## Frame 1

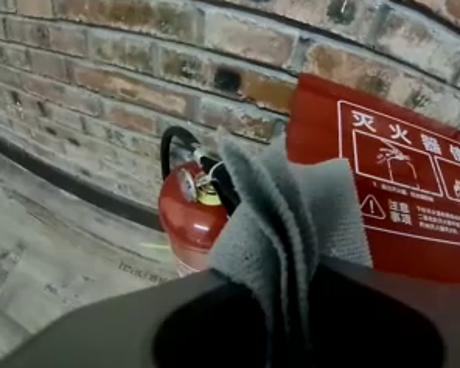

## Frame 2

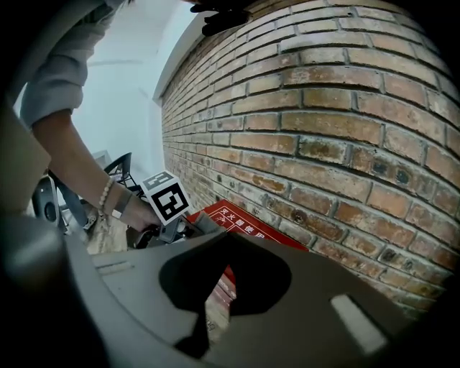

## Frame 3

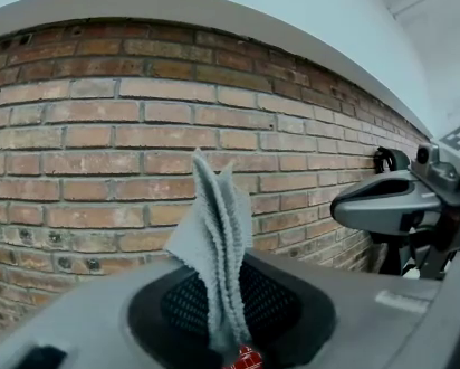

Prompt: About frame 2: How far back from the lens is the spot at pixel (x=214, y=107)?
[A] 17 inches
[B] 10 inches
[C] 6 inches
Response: A

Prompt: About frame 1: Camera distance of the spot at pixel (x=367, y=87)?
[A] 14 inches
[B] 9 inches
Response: B

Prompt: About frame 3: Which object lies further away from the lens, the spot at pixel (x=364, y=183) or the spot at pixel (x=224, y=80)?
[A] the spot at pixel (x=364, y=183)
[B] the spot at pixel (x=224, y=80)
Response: B

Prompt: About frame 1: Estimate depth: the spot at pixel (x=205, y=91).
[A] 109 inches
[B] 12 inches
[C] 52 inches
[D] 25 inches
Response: B

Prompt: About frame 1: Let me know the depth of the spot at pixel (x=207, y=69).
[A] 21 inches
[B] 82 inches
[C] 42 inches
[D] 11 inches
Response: D

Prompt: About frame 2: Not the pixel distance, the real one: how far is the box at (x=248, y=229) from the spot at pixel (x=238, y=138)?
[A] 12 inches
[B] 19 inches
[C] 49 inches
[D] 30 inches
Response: A

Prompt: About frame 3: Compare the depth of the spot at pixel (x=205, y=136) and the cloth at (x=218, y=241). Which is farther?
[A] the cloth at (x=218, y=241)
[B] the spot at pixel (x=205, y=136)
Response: B

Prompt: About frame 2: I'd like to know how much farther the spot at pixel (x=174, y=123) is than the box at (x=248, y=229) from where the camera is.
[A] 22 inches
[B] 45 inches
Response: A

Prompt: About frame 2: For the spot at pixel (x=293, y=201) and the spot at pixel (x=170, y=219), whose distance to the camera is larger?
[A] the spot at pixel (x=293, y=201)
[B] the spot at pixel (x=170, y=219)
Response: A

